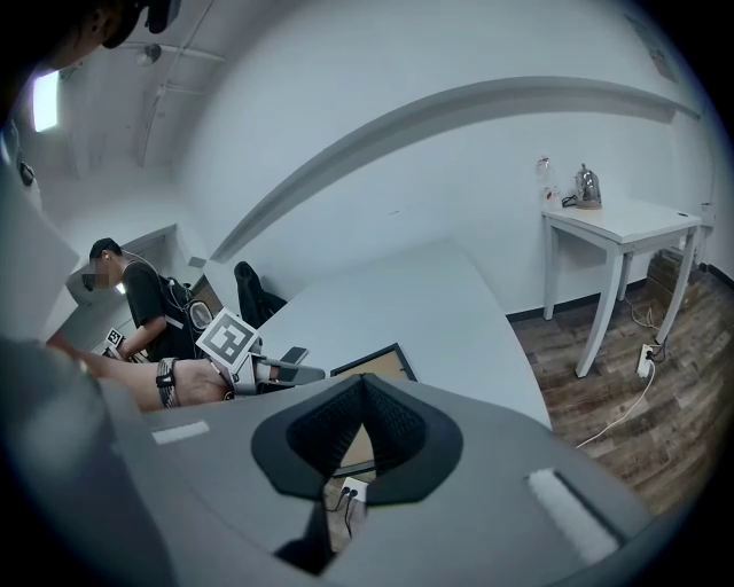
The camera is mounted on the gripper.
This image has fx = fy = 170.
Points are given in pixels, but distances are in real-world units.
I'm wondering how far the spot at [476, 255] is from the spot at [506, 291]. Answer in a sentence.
I get 314 mm.
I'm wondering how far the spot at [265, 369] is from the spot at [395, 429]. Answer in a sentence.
I get 219 mm.
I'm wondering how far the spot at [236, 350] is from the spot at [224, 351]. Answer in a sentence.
I get 17 mm.
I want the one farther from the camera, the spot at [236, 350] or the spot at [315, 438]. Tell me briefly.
Farther: the spot at [236, 350]
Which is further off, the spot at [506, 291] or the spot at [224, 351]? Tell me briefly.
The spot at [506, 291], I'd say.
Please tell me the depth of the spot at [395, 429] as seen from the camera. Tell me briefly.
Close to 75 mm.
